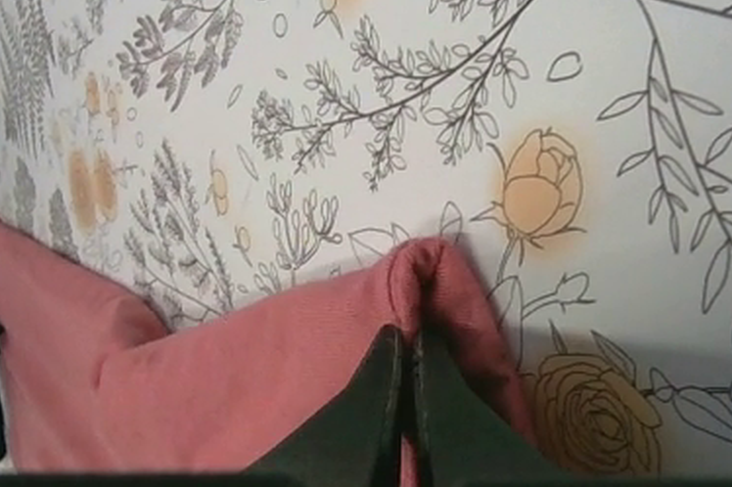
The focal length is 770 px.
Measured at the fingertips, my distance to the pink cloth at x=171, y=419 is 15.3 centimeters.
